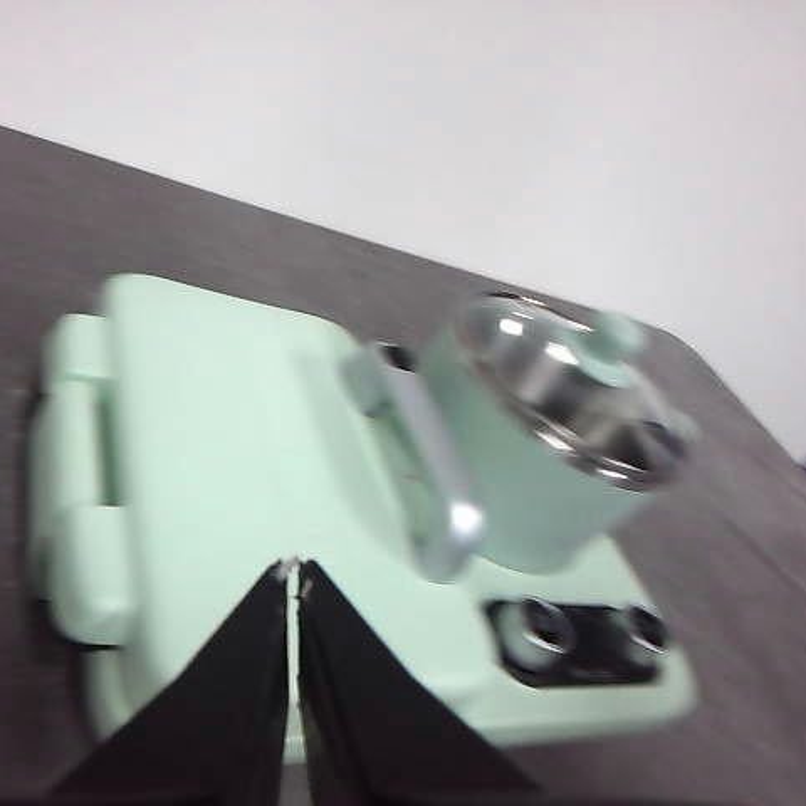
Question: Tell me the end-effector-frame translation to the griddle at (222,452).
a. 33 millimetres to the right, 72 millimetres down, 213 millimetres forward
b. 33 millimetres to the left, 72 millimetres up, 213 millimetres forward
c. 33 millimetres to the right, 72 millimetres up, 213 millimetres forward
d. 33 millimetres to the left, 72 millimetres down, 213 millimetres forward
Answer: d

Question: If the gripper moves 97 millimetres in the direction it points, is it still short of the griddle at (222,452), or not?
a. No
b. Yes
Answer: b

